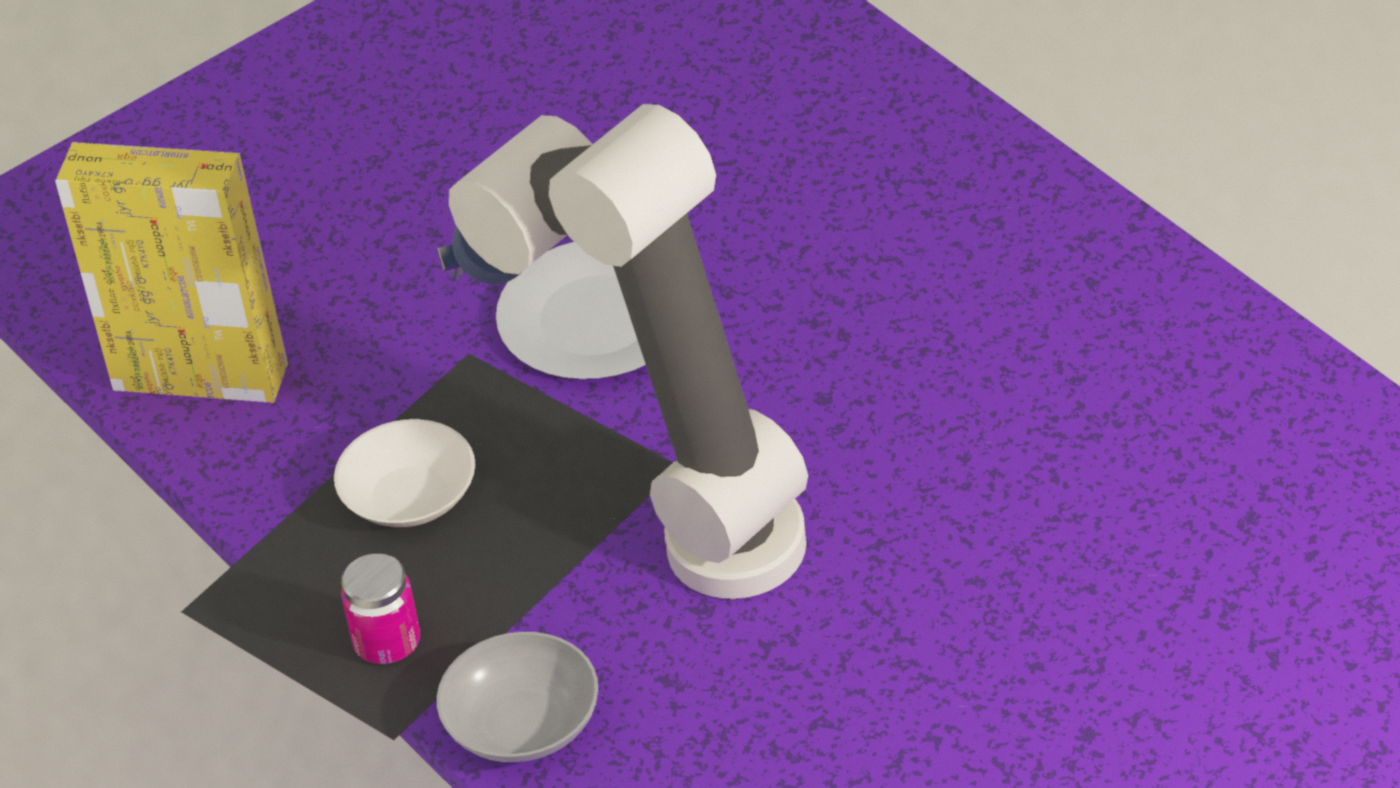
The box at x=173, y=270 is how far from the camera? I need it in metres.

3.99 meters

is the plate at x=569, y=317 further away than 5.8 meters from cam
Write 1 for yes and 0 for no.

0

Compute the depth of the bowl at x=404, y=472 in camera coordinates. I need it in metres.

4.02 meters

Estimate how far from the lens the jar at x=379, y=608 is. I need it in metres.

3.79 meters

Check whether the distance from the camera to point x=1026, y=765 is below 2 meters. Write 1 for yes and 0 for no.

0

